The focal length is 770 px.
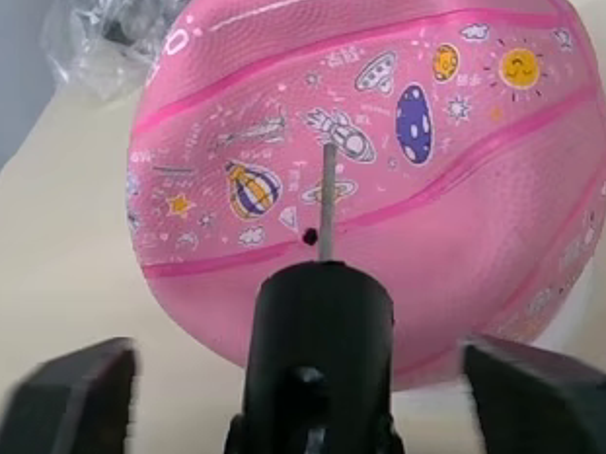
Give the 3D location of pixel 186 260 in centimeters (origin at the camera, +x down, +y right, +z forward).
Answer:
(1.2, -4.2, 27.4)

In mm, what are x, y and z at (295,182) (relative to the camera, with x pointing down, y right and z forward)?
(-15, -3, 267)

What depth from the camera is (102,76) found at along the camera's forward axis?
74.2cm

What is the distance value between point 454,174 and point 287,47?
0.07 metres

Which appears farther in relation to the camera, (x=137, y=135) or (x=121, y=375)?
(x=137, y=135)

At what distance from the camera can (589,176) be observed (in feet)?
0.76

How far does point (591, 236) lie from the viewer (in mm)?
241

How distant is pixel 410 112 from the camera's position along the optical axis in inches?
9.57

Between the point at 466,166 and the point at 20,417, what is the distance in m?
0.17

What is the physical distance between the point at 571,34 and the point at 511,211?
5.8cm

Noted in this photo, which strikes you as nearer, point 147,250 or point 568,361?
point 568,361

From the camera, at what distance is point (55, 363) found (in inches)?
3.60

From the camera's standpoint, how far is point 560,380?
8.8 centimetres

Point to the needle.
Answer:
[328, 186]

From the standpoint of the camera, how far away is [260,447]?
0.09 meters

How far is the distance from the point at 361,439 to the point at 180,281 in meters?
0.19

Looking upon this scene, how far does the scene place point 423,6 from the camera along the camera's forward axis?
9.35 inches
